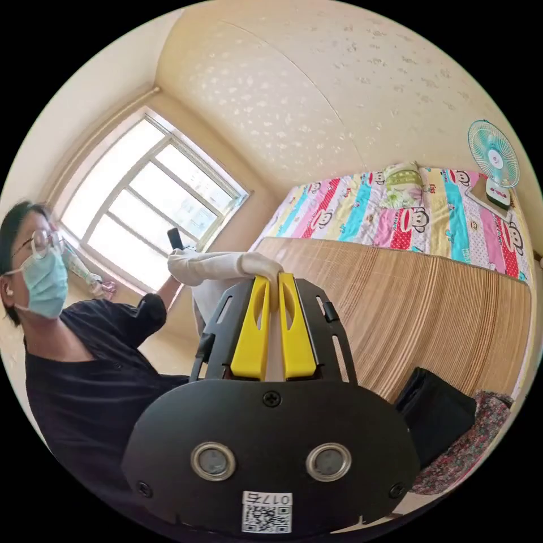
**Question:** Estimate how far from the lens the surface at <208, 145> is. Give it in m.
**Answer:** 1.516

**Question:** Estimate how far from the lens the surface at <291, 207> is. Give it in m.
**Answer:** 1.665

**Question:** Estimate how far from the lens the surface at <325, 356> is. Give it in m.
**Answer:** 0.064

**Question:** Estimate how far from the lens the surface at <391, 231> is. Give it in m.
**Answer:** 0.767

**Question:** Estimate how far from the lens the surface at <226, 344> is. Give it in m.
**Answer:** 0.068

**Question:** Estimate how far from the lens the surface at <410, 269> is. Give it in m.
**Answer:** 0.597

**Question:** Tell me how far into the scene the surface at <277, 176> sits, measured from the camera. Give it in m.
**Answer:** 1.838

